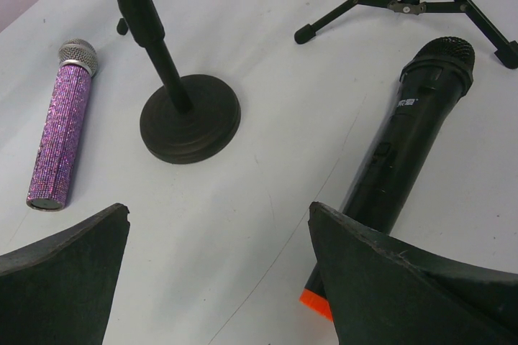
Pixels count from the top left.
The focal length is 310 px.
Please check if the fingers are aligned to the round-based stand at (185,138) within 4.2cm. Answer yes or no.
no

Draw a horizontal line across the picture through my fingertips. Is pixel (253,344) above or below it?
below

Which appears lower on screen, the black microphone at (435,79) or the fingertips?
the fingertips

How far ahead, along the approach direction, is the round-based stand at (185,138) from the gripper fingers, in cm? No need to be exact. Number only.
14

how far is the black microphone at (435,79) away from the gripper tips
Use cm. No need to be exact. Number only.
21

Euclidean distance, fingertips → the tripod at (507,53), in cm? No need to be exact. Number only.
29

